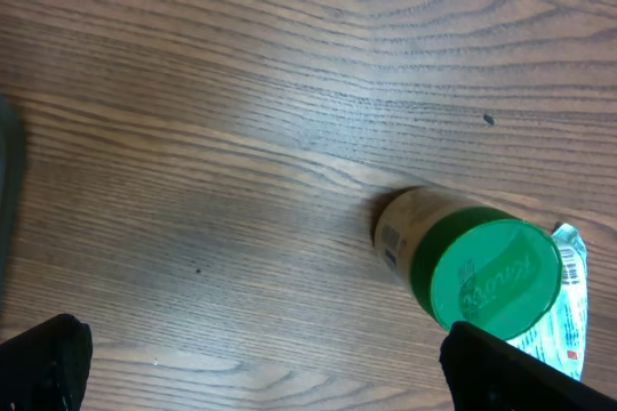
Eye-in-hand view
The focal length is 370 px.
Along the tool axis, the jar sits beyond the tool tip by 7 cm.
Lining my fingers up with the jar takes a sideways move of 10 cm to the right.
